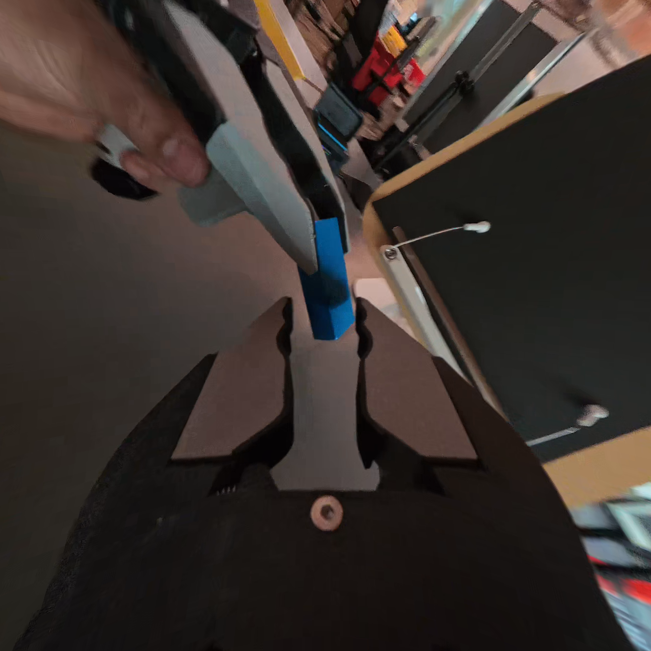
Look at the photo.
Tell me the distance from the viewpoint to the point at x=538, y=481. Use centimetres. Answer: 5.9 centimetres
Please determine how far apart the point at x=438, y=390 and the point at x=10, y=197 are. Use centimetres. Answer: 25.2 centimetres
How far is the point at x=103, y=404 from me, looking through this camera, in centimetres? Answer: 15.0 centimetres
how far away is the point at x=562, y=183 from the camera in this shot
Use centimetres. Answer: 24.9 centimetres
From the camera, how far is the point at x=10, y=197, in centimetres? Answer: 16.1 centimetres
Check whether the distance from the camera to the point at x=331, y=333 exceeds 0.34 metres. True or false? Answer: False
